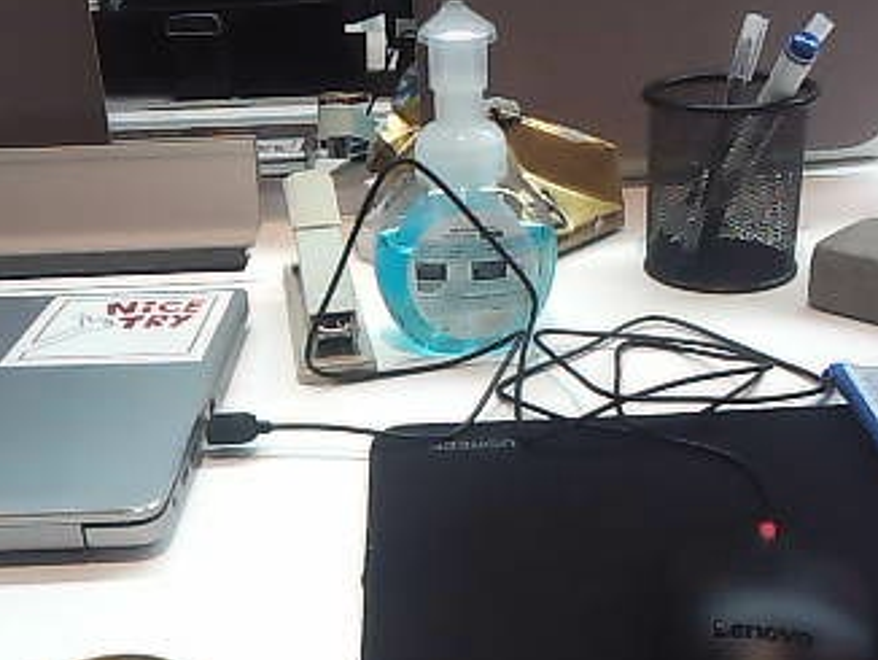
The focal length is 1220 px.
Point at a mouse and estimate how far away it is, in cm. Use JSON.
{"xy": [766, 637], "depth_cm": 33.1}
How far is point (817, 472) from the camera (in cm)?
46.2
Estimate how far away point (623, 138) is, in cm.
79.2
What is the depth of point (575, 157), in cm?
71.2
